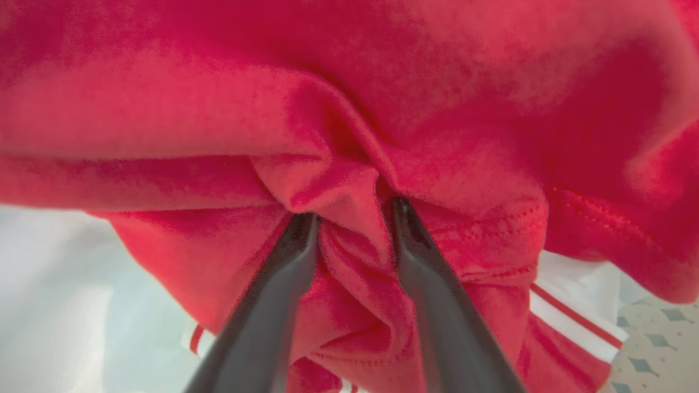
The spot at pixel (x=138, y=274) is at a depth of 135 mm.
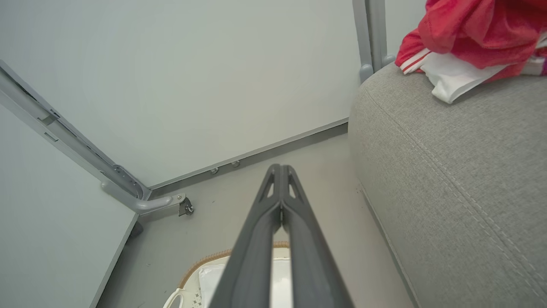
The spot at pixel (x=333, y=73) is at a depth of 653 mm.
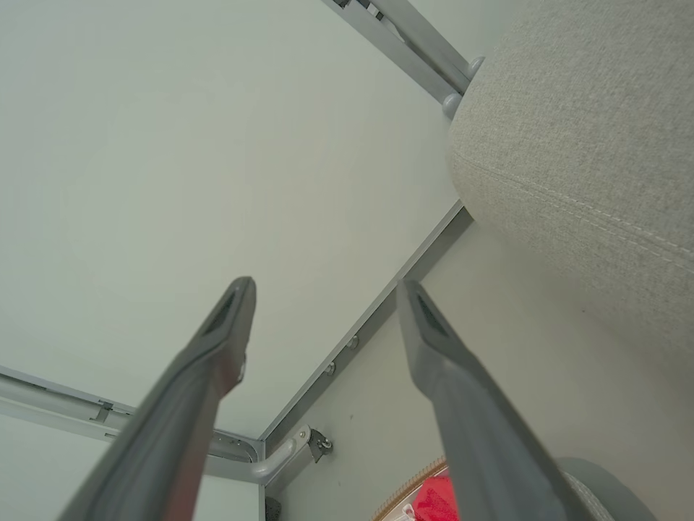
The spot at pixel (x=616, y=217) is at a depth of 222 mm.
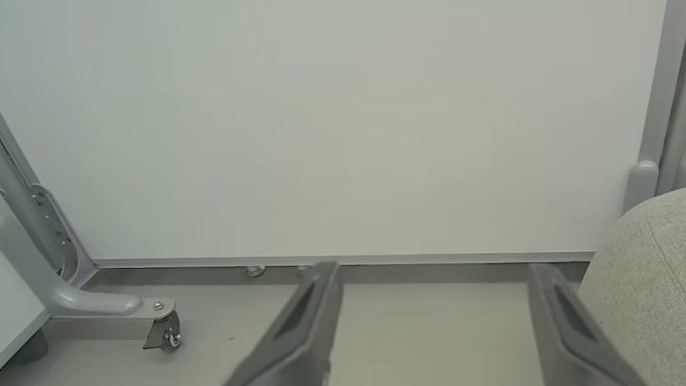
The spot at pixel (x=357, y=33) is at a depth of 664 mm.
